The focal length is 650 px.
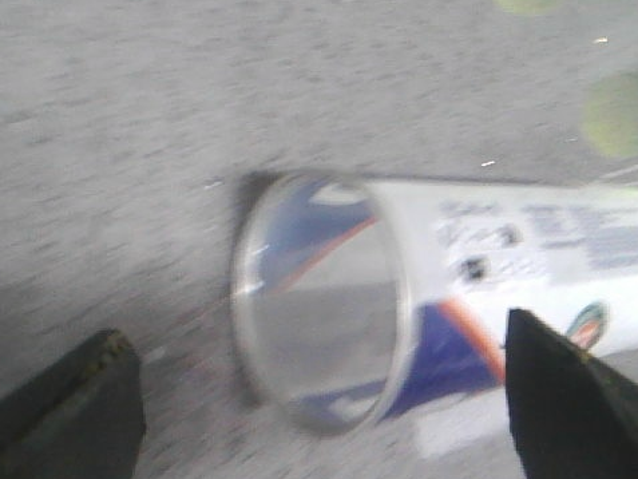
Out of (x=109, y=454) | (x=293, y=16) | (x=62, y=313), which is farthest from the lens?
(x=293, y=16)

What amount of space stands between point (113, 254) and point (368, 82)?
13.7 centimetres

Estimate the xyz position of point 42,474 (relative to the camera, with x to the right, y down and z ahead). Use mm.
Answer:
(-33, 28, 80)

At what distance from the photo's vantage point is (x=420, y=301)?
0.162 m

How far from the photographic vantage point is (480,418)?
0.900ft

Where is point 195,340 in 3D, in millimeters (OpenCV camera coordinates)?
(-38, 31, 204)

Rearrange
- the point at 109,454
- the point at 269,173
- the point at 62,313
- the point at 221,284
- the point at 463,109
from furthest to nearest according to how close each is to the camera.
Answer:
the point at 463,109
the point at 269,173
the point at 221,284
the point at 62,313
the point at 109,454

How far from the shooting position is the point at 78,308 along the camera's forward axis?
18.5cm

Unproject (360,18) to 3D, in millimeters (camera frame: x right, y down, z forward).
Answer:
(18, -97, 285)

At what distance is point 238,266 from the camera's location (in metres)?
0.219

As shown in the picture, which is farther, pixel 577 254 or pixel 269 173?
pixel 269 173

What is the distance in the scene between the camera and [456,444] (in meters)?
0.262

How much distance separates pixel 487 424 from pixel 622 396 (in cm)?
20.5

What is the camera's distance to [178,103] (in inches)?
8.65

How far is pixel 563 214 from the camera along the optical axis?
0.219 m

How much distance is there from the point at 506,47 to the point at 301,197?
0.196 meters

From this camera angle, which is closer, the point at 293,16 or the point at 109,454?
the point at 109,454

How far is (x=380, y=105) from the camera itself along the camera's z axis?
280 millimetres

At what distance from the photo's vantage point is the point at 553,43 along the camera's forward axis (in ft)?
1.258

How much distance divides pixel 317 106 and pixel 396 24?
2.84 inches

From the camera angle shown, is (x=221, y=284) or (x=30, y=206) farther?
(x=221, y=284)

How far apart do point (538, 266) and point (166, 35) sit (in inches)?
5.66
